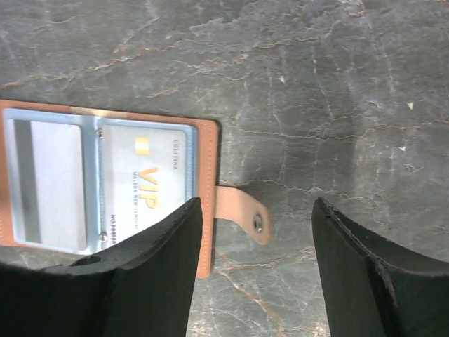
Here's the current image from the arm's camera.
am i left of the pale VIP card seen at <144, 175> No.
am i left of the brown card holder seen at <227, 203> No.
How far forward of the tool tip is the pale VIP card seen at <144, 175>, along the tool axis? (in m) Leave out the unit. 0.036
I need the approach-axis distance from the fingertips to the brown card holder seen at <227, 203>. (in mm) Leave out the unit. 24
